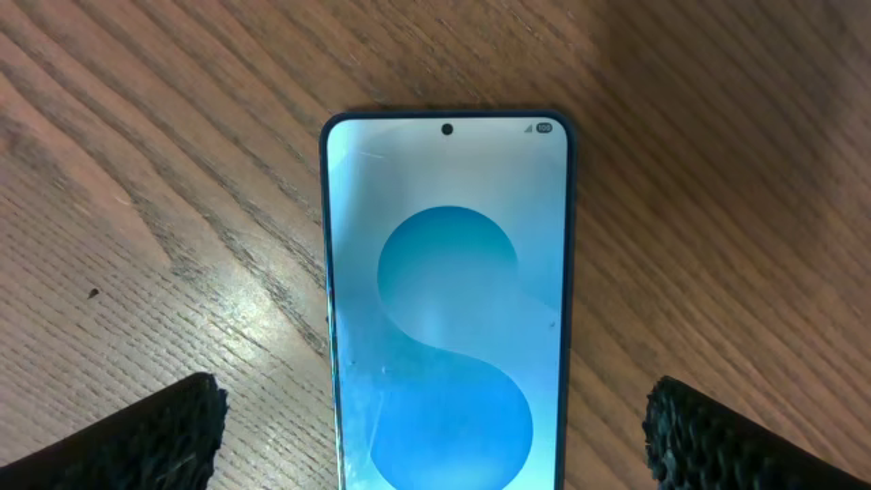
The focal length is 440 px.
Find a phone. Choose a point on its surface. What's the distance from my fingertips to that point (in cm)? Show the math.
Where the fingertips would meet: at (434, 402), depth ~ 9.5 cm
Phone: at (449, 183), depth ~ 13.1 cm
Forward = object depth - fingertip depth = 13.1 - 9.5 = 3.6 cm
Right of the fingertips ~ 0.4 cm
Down from the fingertips ~ -5.2 cm
Distance = sqrt(forward**2 + right**2 + down**2) = sqrt(3.6**2 + 0.4**2 + (-5.2)**2) = 6.3 cm
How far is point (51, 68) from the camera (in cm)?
13.1
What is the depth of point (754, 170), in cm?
14.3
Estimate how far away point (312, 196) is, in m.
0.140
